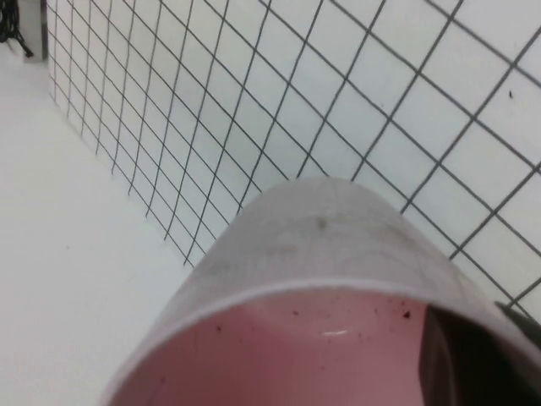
What distance separates the surface at <522, 372> from the camera?
A: 0.121 m
B: 0.085 m
C: 0.042 m
D: 0.060 m
B
What distance separates the surface at <433, 315> from the camera?
A: 0.066 m
B: 0.178 m
C: 0.293 m
D: 0.108 m
D
What distance separates the surface at <163, 291> from the camera?
A: 0.871 m
B: 0.586 m
B
What distance separates the surface at <98, 288> from the camera?
A: 0.297 m
B: 0.157 m
C: 0.561 m
D: 0.083 m
C
What distance separates the surface at <87, 293> from the camera?
A: 0.555 m
B: 0.335 m
A
What distance separates the surface at <524, 221> from the camera?
A: 0.358 m
B: 0.085 m
C: 0.736 m
D: 0.174 m
A
How far does the camera sit from the surface at <536, 334>?
A: 0.094 m
B: 0.444 m
C: 0.204 m
A
Estimate the real-world distance between the surface at <433, 315> and the surface at <163, 291>.
A: 0.820 m
B: 0.506 m
B
